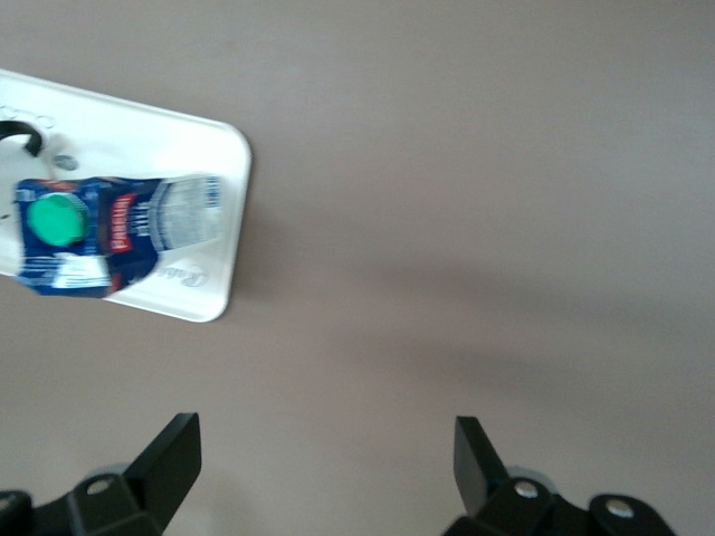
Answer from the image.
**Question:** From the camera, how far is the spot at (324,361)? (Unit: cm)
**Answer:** Approx. 50.1 cm

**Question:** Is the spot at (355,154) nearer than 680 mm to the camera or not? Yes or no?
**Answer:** Yes

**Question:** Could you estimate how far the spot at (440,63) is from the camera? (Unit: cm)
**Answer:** Approx. 41.5 cm

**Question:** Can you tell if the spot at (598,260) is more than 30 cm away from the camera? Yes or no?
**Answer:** Yes

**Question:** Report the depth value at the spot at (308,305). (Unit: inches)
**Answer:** Approx. 19.1 in

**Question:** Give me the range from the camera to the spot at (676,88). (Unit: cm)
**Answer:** Approx. 40.6 cm

